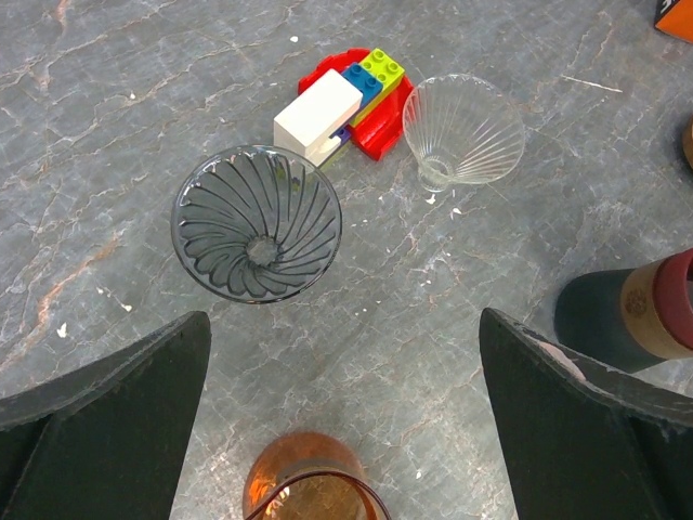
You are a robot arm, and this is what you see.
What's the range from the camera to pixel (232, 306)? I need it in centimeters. 37.2 centimetres
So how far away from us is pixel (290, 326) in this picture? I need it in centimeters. 37.3 centimetres
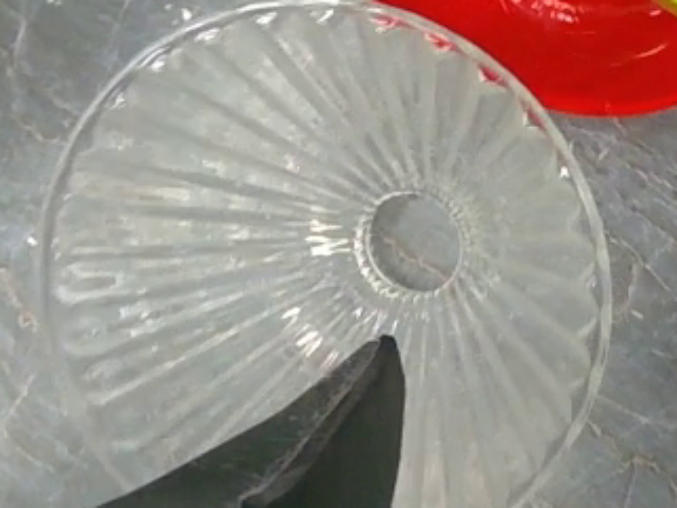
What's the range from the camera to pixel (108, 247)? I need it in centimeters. 25.3 centimetres
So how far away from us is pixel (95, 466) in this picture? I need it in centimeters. 26.8 centimetres
